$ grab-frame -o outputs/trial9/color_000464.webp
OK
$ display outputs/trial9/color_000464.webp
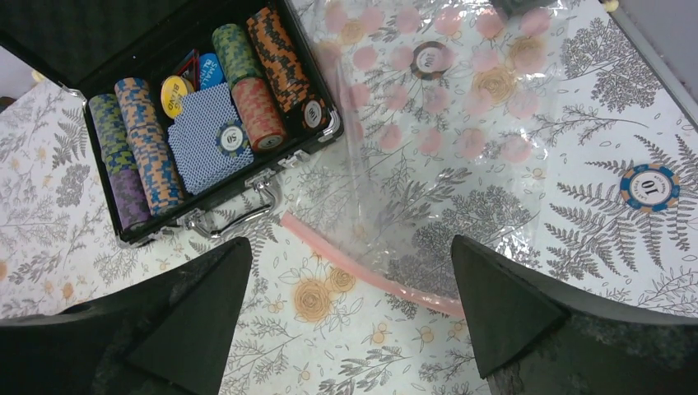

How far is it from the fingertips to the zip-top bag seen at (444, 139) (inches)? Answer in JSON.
{"value_in": 9.1}
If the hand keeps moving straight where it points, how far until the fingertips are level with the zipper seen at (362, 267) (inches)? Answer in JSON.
{"value_in": 3.8}
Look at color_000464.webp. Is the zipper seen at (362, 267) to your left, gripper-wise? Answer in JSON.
{"value": false}
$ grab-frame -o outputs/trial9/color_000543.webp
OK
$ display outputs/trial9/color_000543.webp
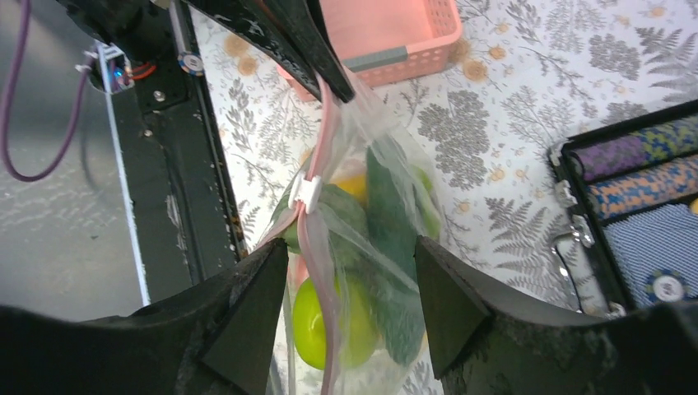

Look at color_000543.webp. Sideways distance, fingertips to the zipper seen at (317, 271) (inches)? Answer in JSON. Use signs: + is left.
{"left_in": 0.5}
